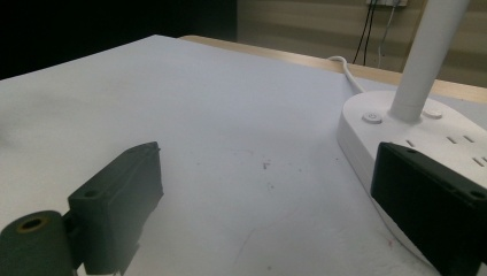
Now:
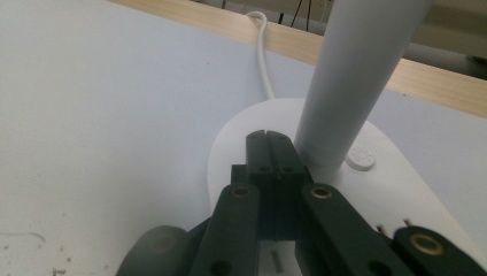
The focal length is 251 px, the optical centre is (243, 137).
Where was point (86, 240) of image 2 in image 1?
[275, 154]
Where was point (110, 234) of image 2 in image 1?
[286, 152]
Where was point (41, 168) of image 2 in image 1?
[236, 126]
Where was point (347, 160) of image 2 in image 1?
[424, 113]
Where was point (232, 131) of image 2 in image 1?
[352, 102]
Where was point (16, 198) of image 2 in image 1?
[230, 137]
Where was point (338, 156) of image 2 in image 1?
[421, 100]
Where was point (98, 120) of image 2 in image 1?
[257, 107]
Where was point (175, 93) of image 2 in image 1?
[298, 96]
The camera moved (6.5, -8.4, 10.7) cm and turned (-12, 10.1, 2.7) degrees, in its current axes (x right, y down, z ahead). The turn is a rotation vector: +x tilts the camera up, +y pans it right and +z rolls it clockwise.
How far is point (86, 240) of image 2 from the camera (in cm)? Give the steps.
Same point in image 1: (275, 154)
Lens distortion: small
Without the rotation = (275, 154) rotated by (12, -10.1, -2.7) degrees = (230, 101)
Disparity in x = 230 - 86 = 144 px
Pixels from centre = 230 - 243 = -13 px
Depth = (focal length × move right - pixels from centre × move ahead) / disparity = (251 × 6.5 - (-13) × 10.7) / 144 = (1631.5 - (-139.1)) / 144 = 1770.6 / 144 = 12.3 cm
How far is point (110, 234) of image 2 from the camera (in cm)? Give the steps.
Same point in image 1: (286, 152)
Lens distortion: small
Without the rotation = (286, 152) rotated by (12, -10.1, -2.7) degrees = (241, 98)
Disparity in y = 98 - 234 = -136 px
Pixels from centre = 98 - 137 = -39 px
Depth = (focal length × move down - pixels from centre × move ahead) / disparity = (251 × (-8.4) - (-39) × 10.7) / (-136) = (-2108.4 - (-417.3)) / (-136) = -1691.1 / (-136) = 12.4 cm
